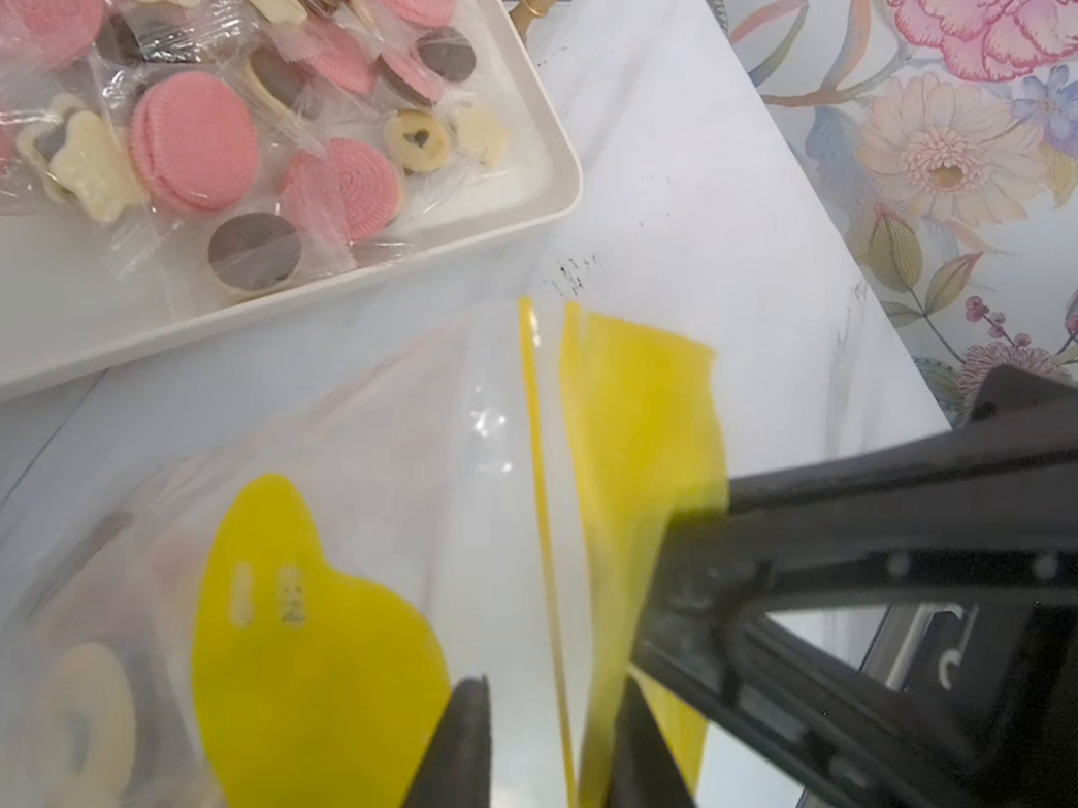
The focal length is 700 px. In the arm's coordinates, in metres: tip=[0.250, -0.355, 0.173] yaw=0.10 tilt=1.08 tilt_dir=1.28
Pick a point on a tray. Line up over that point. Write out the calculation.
Tray: at (565, 192)
Where the gripper would land: (247, 716)
Offset right in the image ~ 0.111 m
Offset up in the image ~ 0.221 m
Image right, in the arm's axes = (cos(yaw), sin(yaw)) = (cos(0.10), sin(0.10)) = (0.995, 0.100)
Image up, in the arm's axes = (-sin(yaw), cos(yaw)) = (-0.100, 0.995)
Move = offset right * image right + offset up * image up = 0.111 * (0.995, 0.100) + 0.221 * (-0.100, 0.995) = (0.088, 0.231) m
New position = tip + move = (0.250, -0.355) + (0.088, 0.231) = (0.338, -0.124) m
Distance to move = sqrt(0.088**2 + 0.231**2) = 0.247 m
Already lined up (within 0.02 m)? 0.247 >= 0.02, so no
